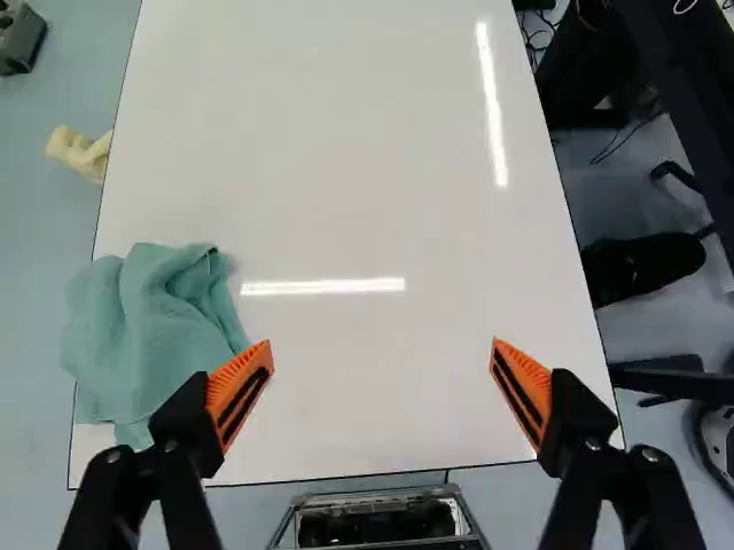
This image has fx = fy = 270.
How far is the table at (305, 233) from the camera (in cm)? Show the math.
True size ≈ 59.8 cm
Opposite edges: (94, 250), (568, 212)
Size in pixels = √((568 − 94)² + (250 − 212)²) = 476 px
Depth = focal length × true size / size in pixels = 270 × 59.8 / 476 = 33.9 cm
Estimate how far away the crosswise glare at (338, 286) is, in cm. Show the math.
True size ≈ 19.3 cm
Opposite edges: (241, 289), (405, 284)
Size in pixels = √((405 − 241)² + (289 − 284)²) = 164 px
Depth = focal length × true size / size in pixels = 270 × 19.3 / 164 = 31.8 cm
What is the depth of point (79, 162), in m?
1.029
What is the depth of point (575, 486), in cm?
8.9
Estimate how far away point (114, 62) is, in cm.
134.3
